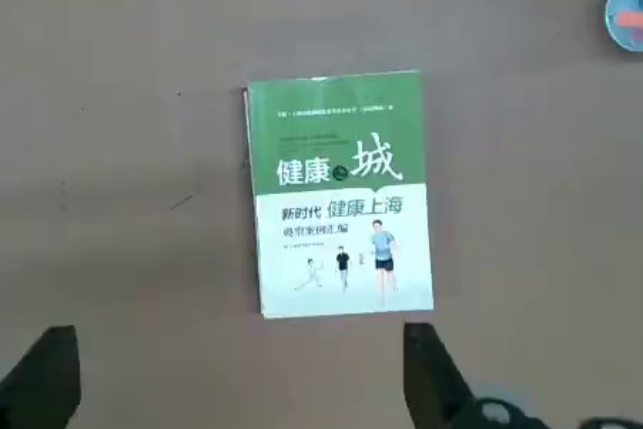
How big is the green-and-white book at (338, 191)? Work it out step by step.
Actual size ≈ 23.9 cm
Endpoints: (332, 78), (345, 314)
Size in the image = √((345 − 332)² + (314 − 78)²) = 236 px
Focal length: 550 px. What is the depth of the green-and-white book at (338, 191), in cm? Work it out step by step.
Distance = focal length × actual size ÷ size in the image = 550 × 23.9 ÷ 236 = 55.7 cm
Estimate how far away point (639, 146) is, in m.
0.603
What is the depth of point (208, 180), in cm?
59.2
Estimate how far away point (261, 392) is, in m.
0.601
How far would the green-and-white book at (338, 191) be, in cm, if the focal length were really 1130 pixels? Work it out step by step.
Distance = focal length × actual size ÷ size in the image = 1130 × 23.9 ÷ 236 = 114.4 cm
